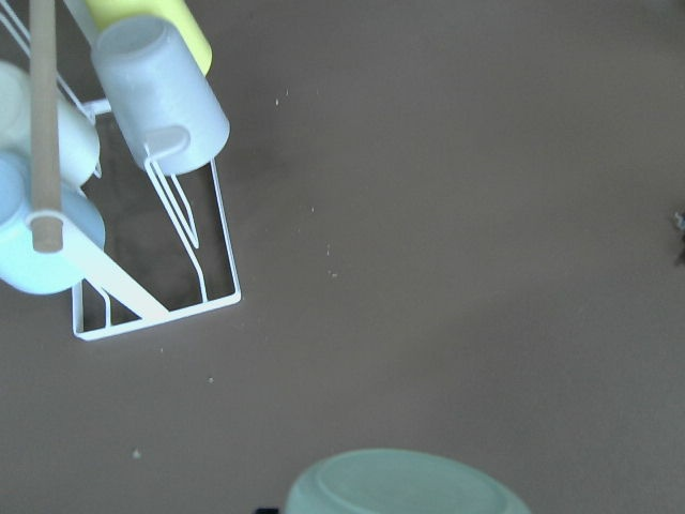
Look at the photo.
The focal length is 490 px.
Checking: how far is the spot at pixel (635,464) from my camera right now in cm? 35.5 centimetres
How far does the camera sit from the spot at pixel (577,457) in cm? 35.7 centimetres
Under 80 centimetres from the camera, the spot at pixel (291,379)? Yes
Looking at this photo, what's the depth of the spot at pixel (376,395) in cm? 37.6 centimetres
